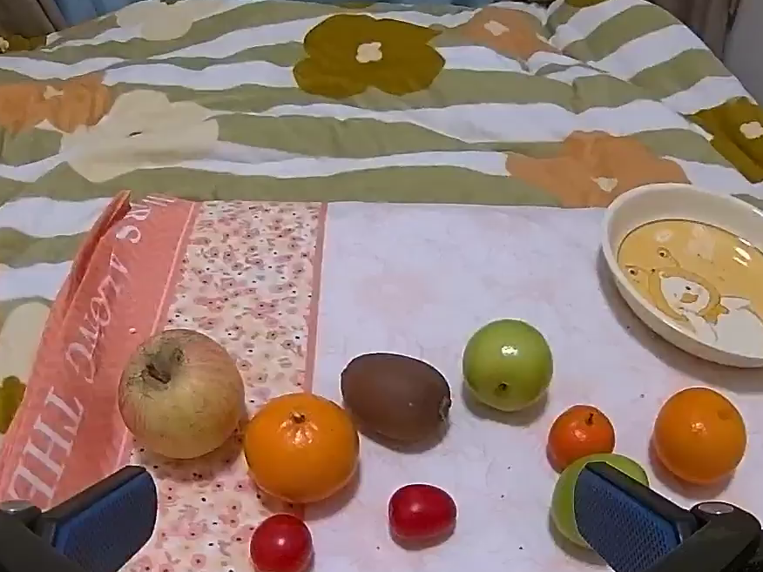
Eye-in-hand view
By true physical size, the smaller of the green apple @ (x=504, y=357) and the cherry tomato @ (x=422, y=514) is the cherry tomato.
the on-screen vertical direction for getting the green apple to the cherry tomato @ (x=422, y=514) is down
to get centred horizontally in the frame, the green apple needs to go left.
